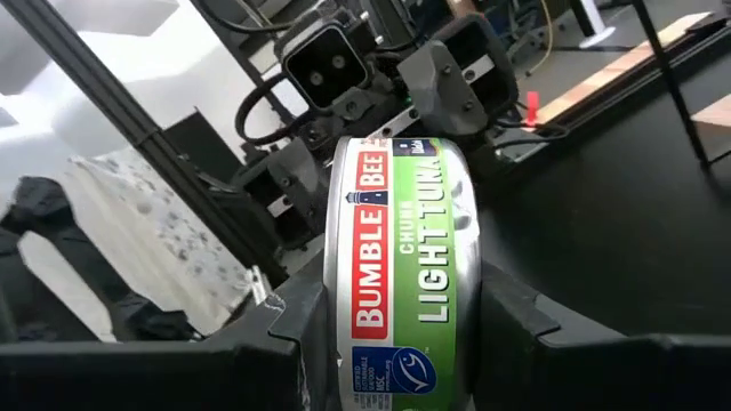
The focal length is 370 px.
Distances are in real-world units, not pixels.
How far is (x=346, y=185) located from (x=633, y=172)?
41.0 cm

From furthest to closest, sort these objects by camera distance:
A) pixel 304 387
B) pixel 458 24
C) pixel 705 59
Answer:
pixel 705 59 > pixel 458 24 > pixel 304 387

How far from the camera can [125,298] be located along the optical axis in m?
0.587

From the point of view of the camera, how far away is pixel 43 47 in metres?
0.509

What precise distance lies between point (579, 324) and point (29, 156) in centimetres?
308.1

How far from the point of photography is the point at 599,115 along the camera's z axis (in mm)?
534

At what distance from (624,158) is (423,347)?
44.4cm

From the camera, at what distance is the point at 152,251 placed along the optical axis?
8.518 feet

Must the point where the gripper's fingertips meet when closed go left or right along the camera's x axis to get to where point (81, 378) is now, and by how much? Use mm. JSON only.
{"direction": "left", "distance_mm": 37}

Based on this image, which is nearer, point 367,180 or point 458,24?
point 367,180

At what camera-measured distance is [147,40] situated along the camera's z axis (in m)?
2.359

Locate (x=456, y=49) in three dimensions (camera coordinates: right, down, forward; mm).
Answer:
(56, -91, 222)

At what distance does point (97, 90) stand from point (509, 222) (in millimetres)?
581

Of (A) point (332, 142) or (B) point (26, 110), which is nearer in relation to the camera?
(A) point (332, 142)

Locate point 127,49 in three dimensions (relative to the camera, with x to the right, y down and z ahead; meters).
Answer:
(-1.499, -0.971, 2.343)

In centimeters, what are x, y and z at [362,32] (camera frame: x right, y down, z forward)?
(0.0, -10.8, 23.7)

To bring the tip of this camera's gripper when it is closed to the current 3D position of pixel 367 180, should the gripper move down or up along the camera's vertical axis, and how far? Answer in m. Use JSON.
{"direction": "up", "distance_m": 0.024}

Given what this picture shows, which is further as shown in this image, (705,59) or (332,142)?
(705,59)

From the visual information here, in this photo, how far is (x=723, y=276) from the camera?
9.60 inches

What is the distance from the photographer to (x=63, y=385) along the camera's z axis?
0.035m

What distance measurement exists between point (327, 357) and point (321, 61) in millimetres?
197

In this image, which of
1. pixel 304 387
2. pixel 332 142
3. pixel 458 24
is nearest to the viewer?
pixel 304 387

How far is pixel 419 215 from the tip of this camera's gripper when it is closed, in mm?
27

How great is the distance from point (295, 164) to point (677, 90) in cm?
32.8

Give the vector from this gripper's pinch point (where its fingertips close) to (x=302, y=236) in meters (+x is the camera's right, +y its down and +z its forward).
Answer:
(-0.052, 0.005, 0.143)

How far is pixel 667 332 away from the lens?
0.236 m

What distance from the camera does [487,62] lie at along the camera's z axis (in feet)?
0.707
